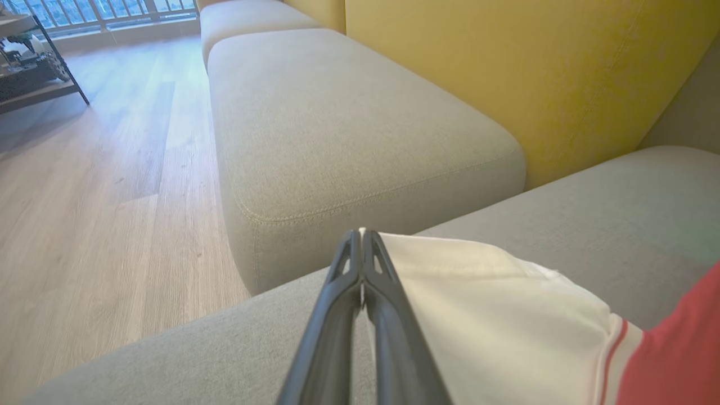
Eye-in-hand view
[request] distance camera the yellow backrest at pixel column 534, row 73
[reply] 516 millimeters.
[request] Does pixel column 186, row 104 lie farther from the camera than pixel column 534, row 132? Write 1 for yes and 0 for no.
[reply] 1
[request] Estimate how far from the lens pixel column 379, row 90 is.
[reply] 630 millimeters.
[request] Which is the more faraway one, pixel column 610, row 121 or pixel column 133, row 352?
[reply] Pixel column 610, row 121.
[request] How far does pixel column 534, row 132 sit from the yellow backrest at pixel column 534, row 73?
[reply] 112 millimeters.
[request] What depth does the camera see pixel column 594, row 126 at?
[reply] 496 millimeters.
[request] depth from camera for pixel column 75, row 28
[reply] 2408 millimeters.
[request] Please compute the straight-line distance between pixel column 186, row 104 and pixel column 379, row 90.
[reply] 1359 millimeters.
